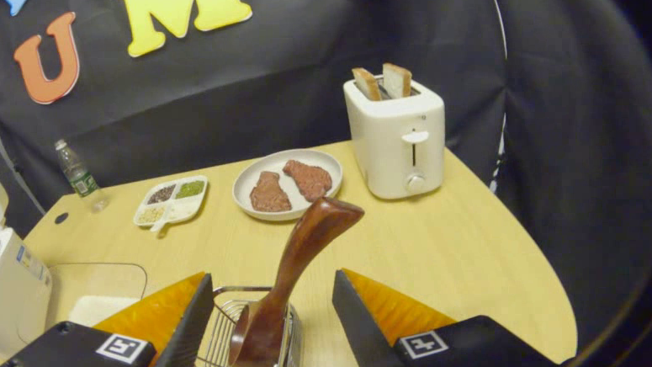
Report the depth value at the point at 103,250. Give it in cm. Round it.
The point at 103,250 sits about 38 cm away.
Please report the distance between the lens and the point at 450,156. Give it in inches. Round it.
Close to 20 in.
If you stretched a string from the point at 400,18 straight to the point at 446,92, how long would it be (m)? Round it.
It comes to 0.26 m.
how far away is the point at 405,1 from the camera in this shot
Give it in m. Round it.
Its depth is about 0.53 m.
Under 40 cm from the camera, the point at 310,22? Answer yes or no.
No.
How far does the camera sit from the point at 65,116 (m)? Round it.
About 0.50 m from the camera.
